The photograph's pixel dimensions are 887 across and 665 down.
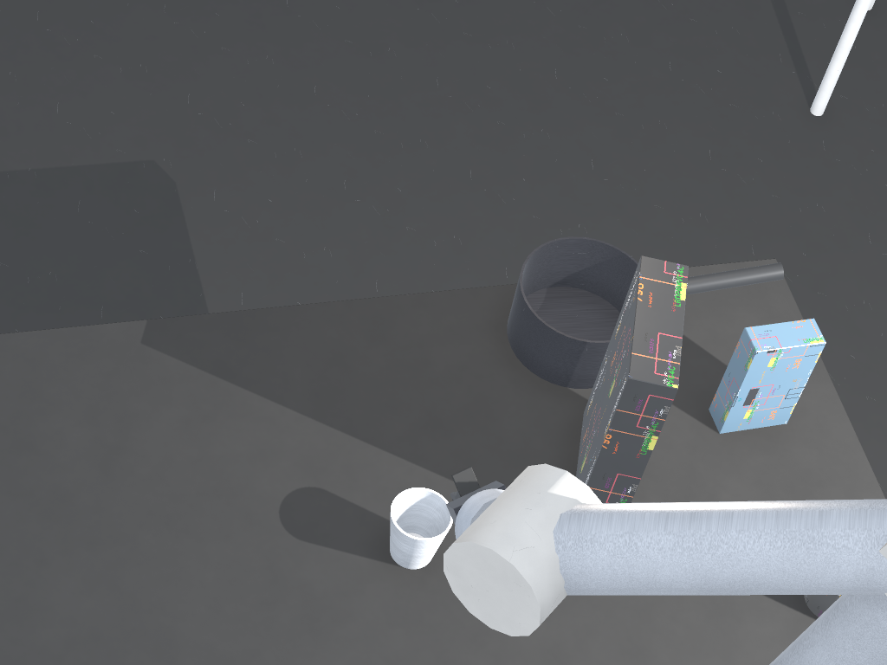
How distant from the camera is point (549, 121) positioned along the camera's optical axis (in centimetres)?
436.2

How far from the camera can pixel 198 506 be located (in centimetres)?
249.8

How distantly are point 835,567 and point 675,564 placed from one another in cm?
12.8

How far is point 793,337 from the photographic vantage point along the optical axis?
259.6cm

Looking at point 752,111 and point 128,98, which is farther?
point 752,111

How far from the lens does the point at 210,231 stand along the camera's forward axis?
402.7 cm

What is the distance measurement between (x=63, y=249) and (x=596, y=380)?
1592 millimetres

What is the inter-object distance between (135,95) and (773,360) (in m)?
1.954

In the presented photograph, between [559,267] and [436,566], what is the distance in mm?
467

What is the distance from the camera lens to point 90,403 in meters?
2.563

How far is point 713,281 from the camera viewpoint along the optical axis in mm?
2709

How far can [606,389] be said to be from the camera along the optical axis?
8.211 feet

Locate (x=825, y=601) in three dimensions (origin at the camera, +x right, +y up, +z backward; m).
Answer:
(0.440, -0.310, -2.516)

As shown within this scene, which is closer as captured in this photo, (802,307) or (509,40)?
(802,307)

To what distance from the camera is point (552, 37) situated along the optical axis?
4519mm

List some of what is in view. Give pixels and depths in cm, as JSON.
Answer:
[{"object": "box", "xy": [767, 375], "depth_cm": 262.0}]

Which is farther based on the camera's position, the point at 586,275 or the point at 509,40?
the point at 509,40

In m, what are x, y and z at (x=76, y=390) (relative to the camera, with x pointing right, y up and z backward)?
(-0.432, -0.068, -2.572)
